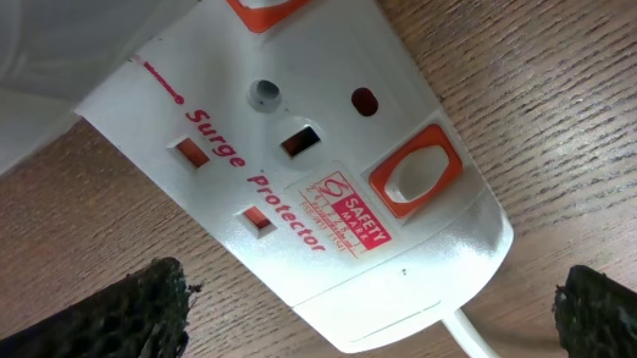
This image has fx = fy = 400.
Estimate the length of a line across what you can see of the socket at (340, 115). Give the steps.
Actual size: about 6.6 cm
Edge pixels: (223, 243), (404, 46)
Apparent size = sqrt((404 - 223)^2 + (243 - 46)^2) = 268 px
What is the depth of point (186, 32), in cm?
7.6
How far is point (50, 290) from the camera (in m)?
0.141
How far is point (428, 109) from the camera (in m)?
0.092
